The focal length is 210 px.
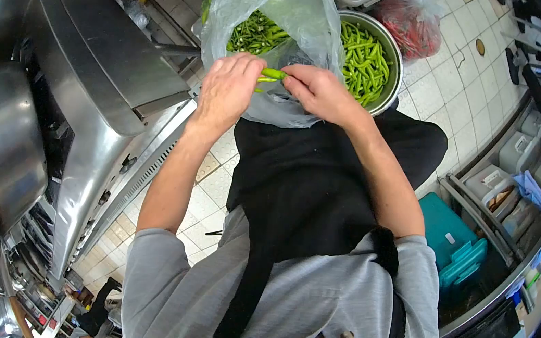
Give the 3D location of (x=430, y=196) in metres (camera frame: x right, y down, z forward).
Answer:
(1.103, 0.193, 1.133)

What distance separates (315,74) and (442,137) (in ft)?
1.486

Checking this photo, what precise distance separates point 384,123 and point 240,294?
2.305ft

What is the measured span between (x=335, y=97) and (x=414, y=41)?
693 millimetres

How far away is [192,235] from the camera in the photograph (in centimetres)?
147.7

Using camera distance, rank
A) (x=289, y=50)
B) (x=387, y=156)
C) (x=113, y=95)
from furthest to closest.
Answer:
(x=289, y=50) → (x=387, y=156) → (x=113, y=95)

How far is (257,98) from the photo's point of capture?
1.295 feet

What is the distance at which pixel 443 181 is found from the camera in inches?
41.57

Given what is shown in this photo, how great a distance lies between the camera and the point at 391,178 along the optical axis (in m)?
0.283

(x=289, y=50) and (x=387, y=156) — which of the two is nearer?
(x=387, y=156)

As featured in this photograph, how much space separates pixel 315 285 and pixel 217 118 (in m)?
0.266

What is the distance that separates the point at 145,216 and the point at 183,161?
11.6 centimetres

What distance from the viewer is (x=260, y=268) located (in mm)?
201

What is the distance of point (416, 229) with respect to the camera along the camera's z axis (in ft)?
0.888

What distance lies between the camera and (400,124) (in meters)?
0.569

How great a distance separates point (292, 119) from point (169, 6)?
1047 mm

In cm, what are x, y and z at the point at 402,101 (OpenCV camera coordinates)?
(69.1, -34.4, 89.3)

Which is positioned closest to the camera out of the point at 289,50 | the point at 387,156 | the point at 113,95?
the point at 113,95

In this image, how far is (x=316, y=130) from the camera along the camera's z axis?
1.330ft

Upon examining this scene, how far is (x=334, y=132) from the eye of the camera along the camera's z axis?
39.9 cm

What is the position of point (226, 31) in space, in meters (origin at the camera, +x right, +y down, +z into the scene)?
(-0.078, -0.255, 0.323)
